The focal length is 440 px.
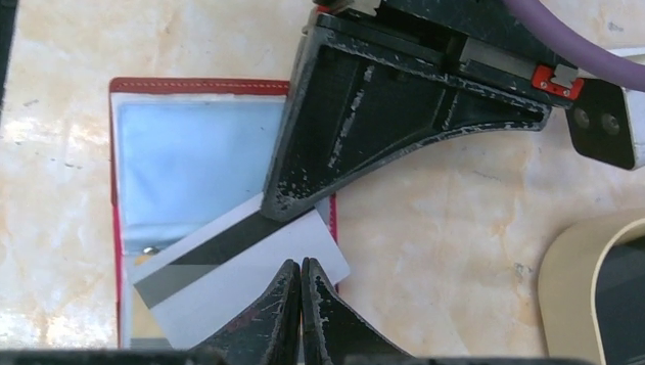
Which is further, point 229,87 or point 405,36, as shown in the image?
point 229,87

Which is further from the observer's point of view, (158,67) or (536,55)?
(158,67)

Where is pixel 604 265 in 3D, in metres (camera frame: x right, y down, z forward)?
(0.148, 0.044, 0.231)

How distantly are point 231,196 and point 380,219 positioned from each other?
0.252 ft

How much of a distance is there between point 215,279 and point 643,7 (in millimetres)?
294

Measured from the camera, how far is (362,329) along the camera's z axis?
88mm

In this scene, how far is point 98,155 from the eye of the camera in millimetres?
200

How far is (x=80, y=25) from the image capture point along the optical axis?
0.663 ft

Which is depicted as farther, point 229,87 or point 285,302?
point 229,87

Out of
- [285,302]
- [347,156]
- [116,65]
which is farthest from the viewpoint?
[116,65]

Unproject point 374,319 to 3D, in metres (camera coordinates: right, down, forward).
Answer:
(0.027, 0.070, 0.223)

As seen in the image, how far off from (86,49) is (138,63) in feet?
0.076

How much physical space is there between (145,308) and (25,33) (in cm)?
13.4

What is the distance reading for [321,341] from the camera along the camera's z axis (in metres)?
0.080

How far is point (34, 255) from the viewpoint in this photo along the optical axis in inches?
7.50

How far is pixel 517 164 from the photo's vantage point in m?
0.247

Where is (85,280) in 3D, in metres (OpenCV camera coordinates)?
(-0.107, 0.044, 0.194)

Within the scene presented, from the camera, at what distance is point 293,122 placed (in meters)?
0.174

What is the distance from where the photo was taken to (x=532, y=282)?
0.244m

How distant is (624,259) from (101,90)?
276mm

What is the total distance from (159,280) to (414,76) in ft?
0.443

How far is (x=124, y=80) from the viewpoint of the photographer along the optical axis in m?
0.204

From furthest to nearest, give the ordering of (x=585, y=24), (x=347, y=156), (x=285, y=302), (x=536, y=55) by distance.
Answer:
(x=585, y=24), (x=347, y=156), (x=536, y=55), (x=285, y=302)
